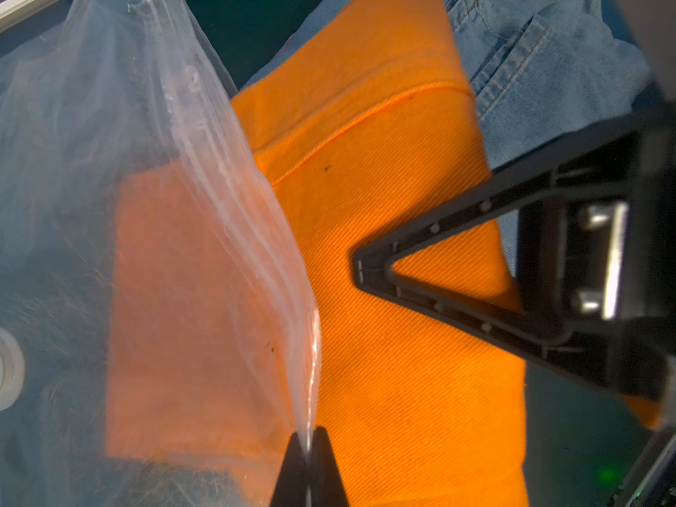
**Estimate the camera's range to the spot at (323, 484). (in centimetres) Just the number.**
6.6

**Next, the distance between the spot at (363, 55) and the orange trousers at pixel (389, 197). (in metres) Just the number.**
0.061

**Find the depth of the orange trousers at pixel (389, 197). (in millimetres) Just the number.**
115

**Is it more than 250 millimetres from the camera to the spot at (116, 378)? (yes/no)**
no

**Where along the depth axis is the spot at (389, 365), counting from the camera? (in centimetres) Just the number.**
11.6

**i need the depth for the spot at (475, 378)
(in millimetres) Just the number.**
114

